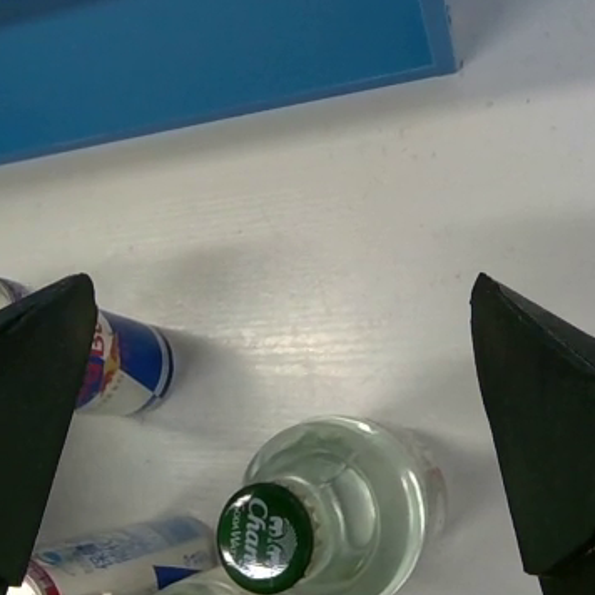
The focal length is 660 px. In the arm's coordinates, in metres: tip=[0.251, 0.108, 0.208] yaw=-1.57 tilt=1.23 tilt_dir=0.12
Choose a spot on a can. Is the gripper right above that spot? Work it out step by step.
Can: at (131, 358)
Going straight down, the gripper lands at: (424, 377)
Error right in the picture ≈ -0.139 m
Error up in the picture ≈ 0.009 m
Picture right, in the arm's axes = (cos(yaw), sin(yaw)) = (cos(-1.57), sin(-1.57)) = (0.001, -1.000)
Picture up, in the arm's axes = (-sin(yaw), cos(yaw)) = (1.000, 0.001)
Move = error right × picture right + error up × picture up = -0.139 × (0.001, -1.000) + 0.009 × (1.000, 0.001) = (0.009, 0.139) m
Goal = tip + move = (0.251, 0.108) + (0.009, 0.139) = (0.260, 0.247) m
Distance to move = √(0.009² + 0.139²) = 0.139 m
Lined up (within 0.02 m)? 0.139 ≥ 0.02, so no
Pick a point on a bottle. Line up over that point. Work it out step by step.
Bottle: at (335, 513)
Going straight down, the gripper lands at: (424, 377)
Error right in the picture ≈ -0.004 m
Error up in the picture ≈ -0.050 m
Picture right, in the arm's axes = (cos(yaw), sin(yaw)) = (cos(-1.57), sin(-1.57)) = (0.001, -1.000)
Picture up, in the arm's axes = (-sin(yaw), cos(yaw)) = (1.000, 0.001)
Move = error right × picture right + error up × picture up = -0.004 × (0.001, -1.000) + (-0.050) × (1.000, 0.001) = (-0.050, 0.004) m
Goal = tip + move = (0.251, 0.108) + (-0.050, 0.004) = (0.201, 0.112) m
Distance to move = √((-0.050)² + 0.004²) = 0.050 m
Lined up to begin with (within 0.02 m)? 0.050 ≥ 0.02, so no
